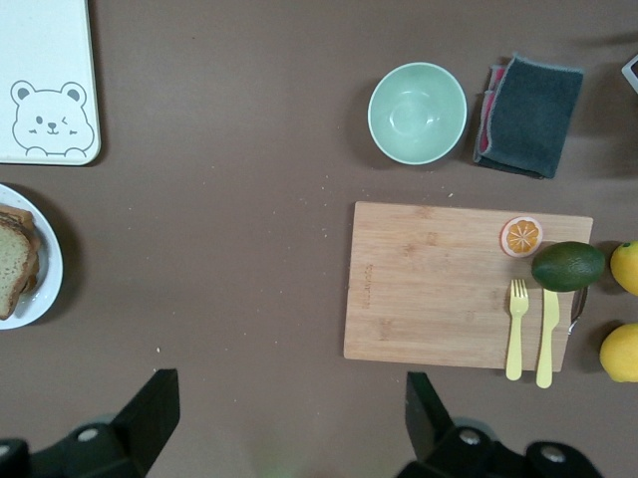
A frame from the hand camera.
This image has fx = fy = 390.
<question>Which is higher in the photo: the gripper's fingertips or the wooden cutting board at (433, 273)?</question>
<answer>the wooden cutting board at (433, 273)</answer>
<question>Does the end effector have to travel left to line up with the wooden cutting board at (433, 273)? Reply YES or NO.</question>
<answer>NO</answer>
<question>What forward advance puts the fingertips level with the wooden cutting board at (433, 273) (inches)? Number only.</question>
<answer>15.1</answer>
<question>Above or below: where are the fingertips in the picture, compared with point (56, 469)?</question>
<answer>above</answer>
